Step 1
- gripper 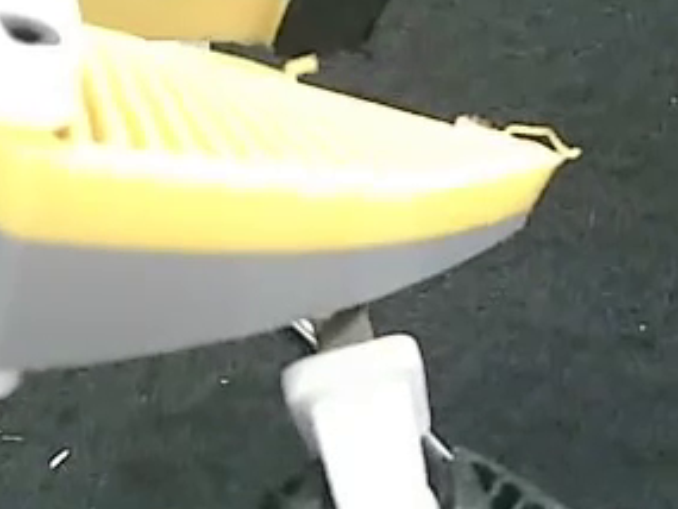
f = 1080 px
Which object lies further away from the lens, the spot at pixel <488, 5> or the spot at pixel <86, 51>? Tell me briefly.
I'd go with the spot at pixel <488, 5>.

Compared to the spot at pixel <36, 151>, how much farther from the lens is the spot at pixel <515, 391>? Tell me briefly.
Looks like 5.9 inches.

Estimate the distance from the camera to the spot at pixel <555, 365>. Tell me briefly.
Depth: 9.3 inches.

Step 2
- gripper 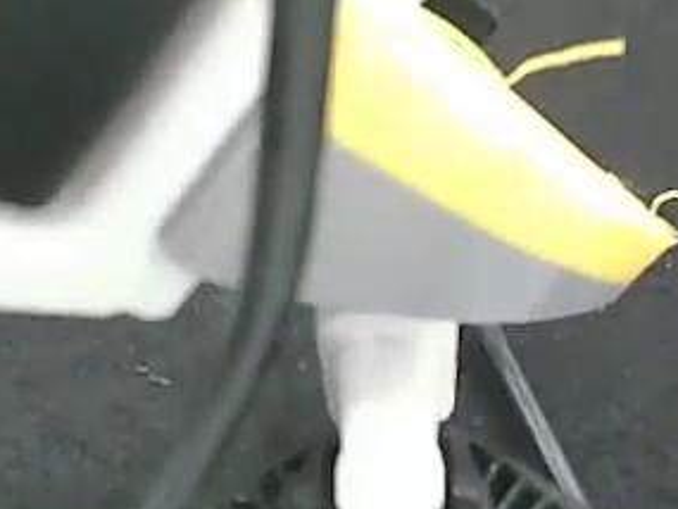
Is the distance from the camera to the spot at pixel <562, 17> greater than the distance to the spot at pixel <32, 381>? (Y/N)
Y.

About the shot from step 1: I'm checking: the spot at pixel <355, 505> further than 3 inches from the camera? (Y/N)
Y.

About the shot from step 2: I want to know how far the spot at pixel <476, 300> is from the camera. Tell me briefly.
Maybe 4.2 inches.

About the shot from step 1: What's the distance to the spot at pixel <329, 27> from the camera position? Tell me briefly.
Around 5.9 inches.

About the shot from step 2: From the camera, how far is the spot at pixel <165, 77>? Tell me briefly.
Looks like 3.3 inches.

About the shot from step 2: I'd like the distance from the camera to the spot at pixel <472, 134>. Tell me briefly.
3.8 inches from the camera.

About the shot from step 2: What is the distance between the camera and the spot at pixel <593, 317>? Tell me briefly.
I'd estimate 8.5 inches.

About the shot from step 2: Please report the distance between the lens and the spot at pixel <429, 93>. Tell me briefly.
3.6 inches, roughly.

